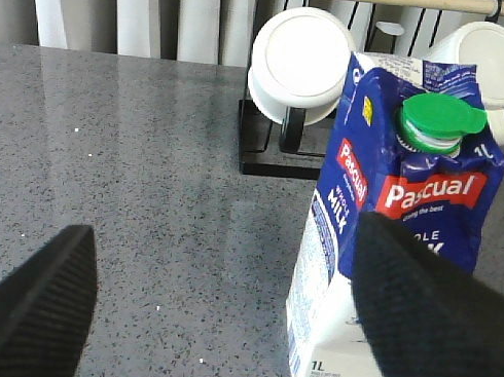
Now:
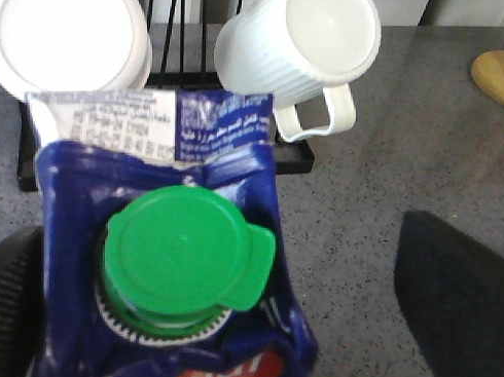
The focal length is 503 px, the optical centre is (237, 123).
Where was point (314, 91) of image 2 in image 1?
hidden
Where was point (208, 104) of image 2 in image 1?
[438, 69]
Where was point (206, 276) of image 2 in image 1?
[455, 122]
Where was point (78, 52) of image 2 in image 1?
[311, 68]
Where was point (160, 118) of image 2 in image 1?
[415, 70]
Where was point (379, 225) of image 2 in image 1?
out of view
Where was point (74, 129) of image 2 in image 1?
[379, 65]
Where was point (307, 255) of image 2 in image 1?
hidden
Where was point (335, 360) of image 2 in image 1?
hidden
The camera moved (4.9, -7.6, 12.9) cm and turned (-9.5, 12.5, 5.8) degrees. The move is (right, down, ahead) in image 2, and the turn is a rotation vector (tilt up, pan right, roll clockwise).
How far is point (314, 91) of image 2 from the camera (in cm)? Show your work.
Same point in image 1: hidden, so can't triangulate
Depth ≈ 31.3 cm
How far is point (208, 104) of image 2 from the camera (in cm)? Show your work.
Same point in image 1: (438, 69)
Lens distortion: small
With the camera's turn undone = (438, 69) rotated by (9.5, -12.5, -5.8) degrees = (313, -26)
Shift in y = -26 - 104 = -130 px
Pixels from centre = -26 - 123 = -149 px
Depth = (focal length × move down - pixels from centre × move ahead) / shift = (503 × (-7.6) - (-149) × 12.9) / (-130) = (-3822.8 - (-1922.1)) / (-130) = -1900.7 / (-130) = 14.6 cm
